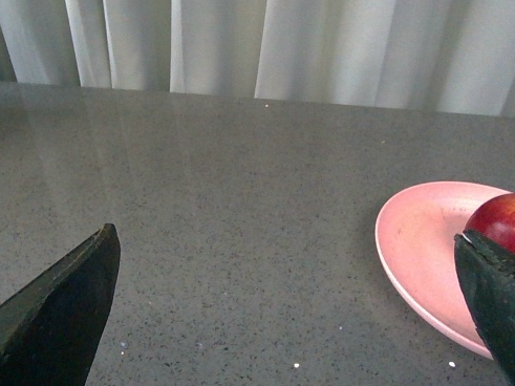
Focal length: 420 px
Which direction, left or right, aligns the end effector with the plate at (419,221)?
Right.
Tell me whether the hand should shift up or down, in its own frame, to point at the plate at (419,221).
Down.
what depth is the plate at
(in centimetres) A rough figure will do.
45 centimetres.
